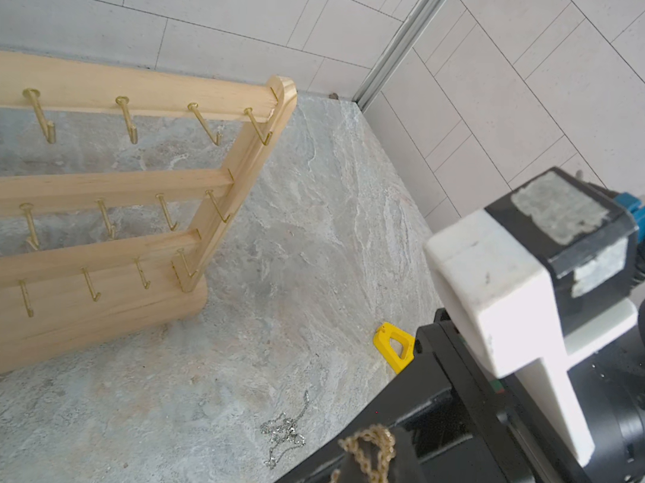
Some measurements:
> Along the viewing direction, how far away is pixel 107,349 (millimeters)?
~422 mm
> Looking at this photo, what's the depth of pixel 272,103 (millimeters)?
~292 mm
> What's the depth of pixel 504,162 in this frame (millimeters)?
~714 mm
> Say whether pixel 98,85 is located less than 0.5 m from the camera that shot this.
Yes
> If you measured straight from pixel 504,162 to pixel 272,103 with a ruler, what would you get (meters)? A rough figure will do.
~0.57 m
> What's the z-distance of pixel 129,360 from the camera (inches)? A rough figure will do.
~17 in
